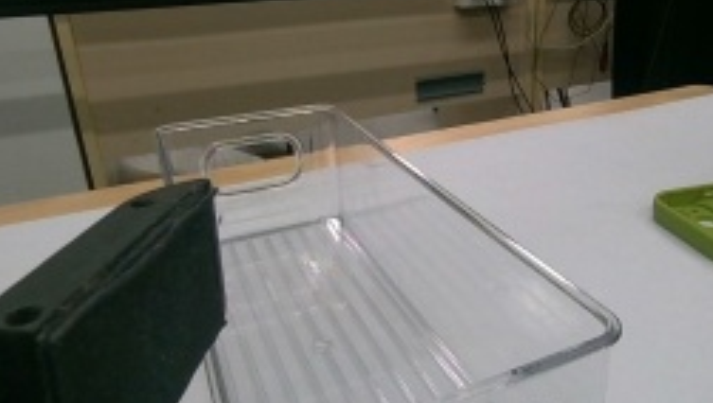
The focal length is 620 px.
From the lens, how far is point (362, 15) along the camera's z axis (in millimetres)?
1509

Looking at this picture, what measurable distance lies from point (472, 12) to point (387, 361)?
148.0cm

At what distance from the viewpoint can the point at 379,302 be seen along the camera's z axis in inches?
11.96

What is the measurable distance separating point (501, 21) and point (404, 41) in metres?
0.286

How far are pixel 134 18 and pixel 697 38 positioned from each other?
128.8 cm

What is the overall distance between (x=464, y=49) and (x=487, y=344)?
150.2 centimetres

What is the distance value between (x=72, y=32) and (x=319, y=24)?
0.523 metres

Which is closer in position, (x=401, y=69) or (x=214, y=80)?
(x=214, y=80)

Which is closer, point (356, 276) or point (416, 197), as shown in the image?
point (416, 197)

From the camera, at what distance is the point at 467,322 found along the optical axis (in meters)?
0.242

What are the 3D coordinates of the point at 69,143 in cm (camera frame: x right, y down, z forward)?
(-59.7, -12.6, 137.7)

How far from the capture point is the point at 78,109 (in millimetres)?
1382

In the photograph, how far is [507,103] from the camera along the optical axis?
1.751m

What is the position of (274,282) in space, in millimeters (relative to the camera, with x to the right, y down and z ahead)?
(-41, 41, 330)

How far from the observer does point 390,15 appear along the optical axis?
153.2 cm

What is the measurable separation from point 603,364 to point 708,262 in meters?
0.202

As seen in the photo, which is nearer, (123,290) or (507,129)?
(123,290)

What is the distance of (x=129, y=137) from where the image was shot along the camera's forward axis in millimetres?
1452

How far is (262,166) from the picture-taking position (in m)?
0.488

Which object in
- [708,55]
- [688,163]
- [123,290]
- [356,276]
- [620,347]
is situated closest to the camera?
[123,290]

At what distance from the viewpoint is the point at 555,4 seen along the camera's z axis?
1655 mm

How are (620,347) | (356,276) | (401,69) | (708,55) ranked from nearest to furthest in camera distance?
(620,347) < (356,276) < (708,55) < (401,69)

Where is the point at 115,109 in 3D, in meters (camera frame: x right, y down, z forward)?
(-0.523, -0.205, 1.417)
